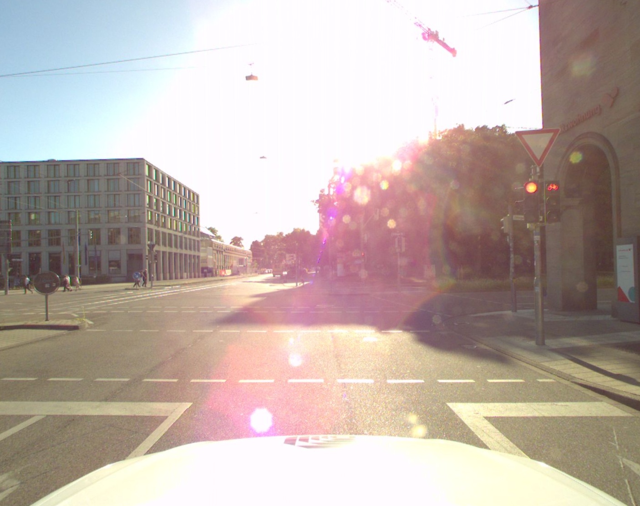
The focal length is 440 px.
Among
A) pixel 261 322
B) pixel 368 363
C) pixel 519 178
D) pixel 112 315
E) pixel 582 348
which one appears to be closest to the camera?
pixel 368 363

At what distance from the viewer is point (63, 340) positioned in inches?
383

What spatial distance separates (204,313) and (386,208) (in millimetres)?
30845

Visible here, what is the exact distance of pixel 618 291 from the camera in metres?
10.6

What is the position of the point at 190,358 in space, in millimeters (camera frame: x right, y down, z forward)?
(-2306, 1853, 7754)

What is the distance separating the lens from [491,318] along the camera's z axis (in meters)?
12.9

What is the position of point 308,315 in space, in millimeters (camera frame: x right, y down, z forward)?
(-401, 2133, 15163)

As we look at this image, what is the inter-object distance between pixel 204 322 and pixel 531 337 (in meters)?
9.03

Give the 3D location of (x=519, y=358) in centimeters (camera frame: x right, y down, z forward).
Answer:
(349, 183, 774)

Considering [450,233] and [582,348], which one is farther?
[450,233]

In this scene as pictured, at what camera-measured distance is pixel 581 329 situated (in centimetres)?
974

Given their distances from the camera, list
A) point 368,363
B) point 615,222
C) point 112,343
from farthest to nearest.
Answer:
point 615,222 > point 112,343 > point 368,363

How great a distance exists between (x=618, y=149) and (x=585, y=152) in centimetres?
199

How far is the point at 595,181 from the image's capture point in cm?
1391

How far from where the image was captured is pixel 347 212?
46.3 meters

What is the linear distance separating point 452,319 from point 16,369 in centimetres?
1103

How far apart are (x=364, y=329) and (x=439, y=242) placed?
3391cm

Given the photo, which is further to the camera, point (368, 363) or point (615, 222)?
point (615, 222)

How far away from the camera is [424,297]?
2183 cm

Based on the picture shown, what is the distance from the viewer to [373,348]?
8.71 meters

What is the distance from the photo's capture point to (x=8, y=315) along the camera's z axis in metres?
16.4

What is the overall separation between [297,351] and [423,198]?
37741mm

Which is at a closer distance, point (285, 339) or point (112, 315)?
point (285, 339)
